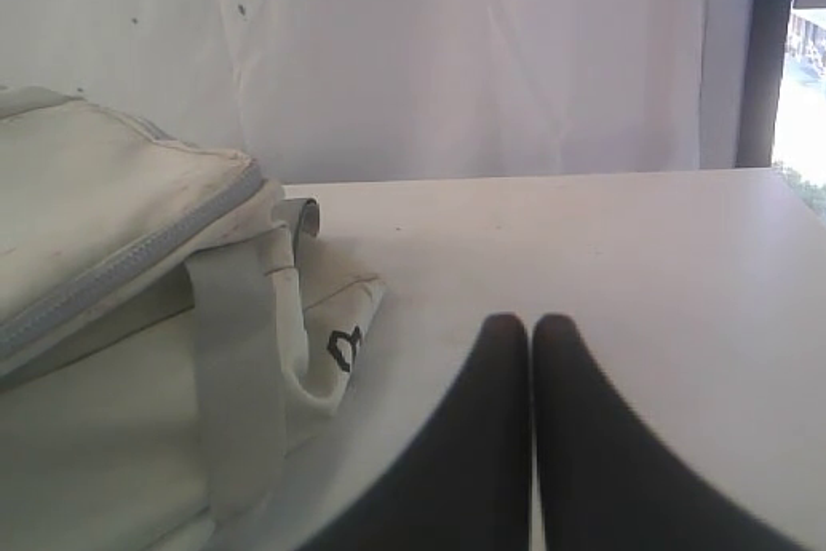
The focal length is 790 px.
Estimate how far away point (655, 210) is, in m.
0.703
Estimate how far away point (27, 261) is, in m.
0.364
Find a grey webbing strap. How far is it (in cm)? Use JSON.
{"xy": [240, 379], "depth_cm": 39.2}
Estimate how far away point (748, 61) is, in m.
0.855
